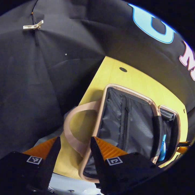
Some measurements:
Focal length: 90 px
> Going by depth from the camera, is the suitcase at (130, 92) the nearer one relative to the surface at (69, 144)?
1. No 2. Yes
1
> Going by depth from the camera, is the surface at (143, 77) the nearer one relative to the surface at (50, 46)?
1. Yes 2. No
2
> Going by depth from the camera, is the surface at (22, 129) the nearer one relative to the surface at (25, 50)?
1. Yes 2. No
2
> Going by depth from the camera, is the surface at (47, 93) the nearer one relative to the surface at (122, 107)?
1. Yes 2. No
2
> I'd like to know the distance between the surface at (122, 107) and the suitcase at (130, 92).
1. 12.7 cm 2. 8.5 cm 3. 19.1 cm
2
